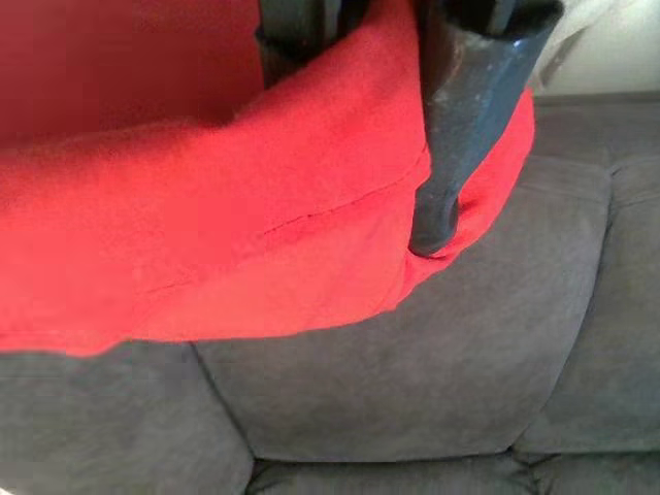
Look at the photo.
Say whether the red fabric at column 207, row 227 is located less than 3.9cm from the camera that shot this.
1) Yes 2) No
2
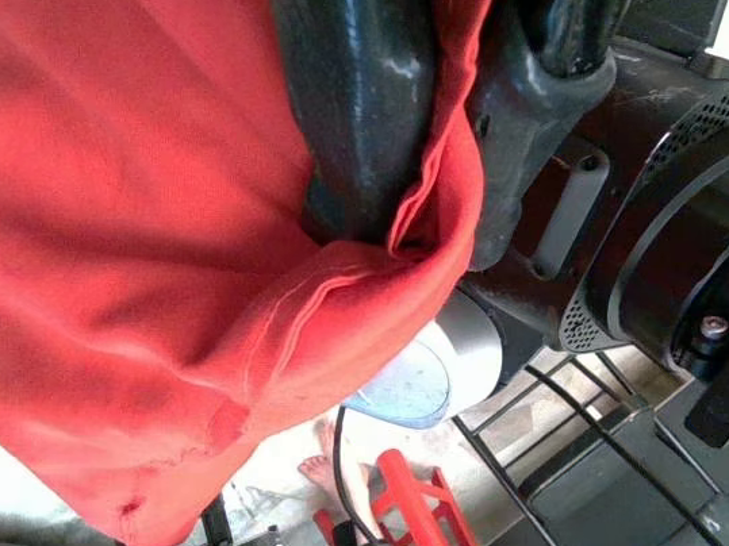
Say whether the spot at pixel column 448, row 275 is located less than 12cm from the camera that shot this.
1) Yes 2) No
1
